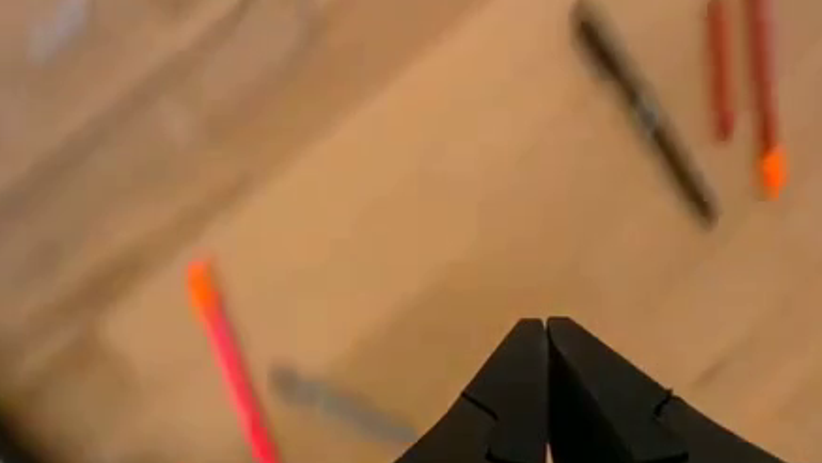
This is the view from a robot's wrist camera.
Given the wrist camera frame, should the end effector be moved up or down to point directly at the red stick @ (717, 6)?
Up
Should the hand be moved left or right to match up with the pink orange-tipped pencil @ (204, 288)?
Left
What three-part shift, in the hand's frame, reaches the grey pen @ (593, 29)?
Right by 2.0 inches, up by 2.1 inches and forward by 10.6 inches
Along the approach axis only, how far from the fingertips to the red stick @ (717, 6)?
Around 11.2 inches
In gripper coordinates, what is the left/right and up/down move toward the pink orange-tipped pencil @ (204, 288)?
Left by 6.1 inches and down by 2.9 inches
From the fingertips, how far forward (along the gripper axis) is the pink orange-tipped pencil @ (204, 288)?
Around 7.5 inches
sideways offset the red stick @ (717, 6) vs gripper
Right by 4.9 inches
